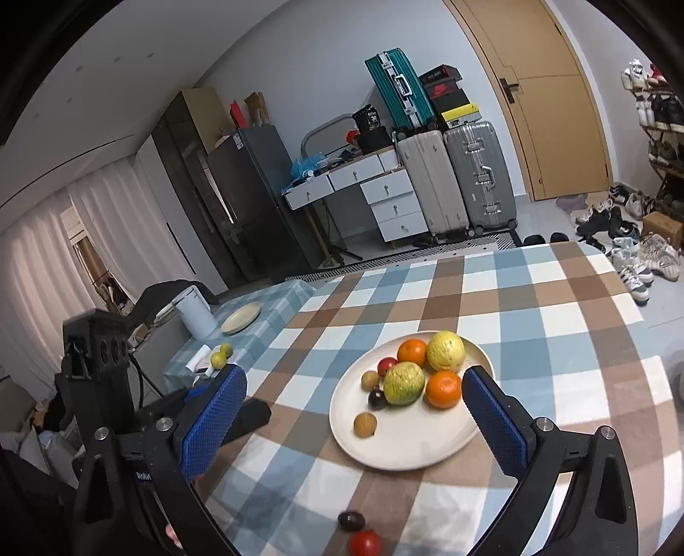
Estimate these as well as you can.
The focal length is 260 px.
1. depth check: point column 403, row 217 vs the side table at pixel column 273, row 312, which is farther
point column 403, row 217
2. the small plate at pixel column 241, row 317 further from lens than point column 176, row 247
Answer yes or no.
No.
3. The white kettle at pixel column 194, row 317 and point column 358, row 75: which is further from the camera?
point column 358, row 75
